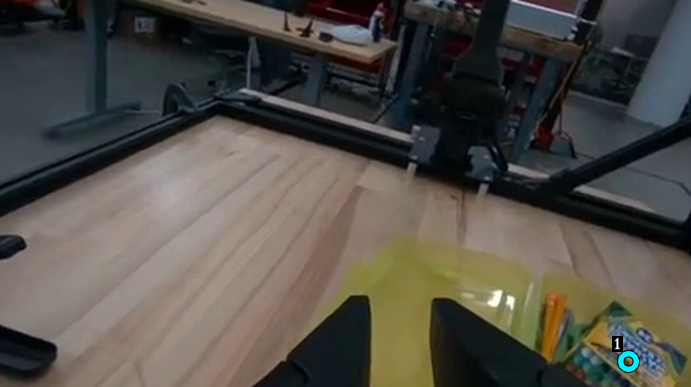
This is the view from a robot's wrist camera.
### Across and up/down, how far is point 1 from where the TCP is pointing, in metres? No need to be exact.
right 0.19; down 0.16

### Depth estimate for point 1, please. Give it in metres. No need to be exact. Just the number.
0.39

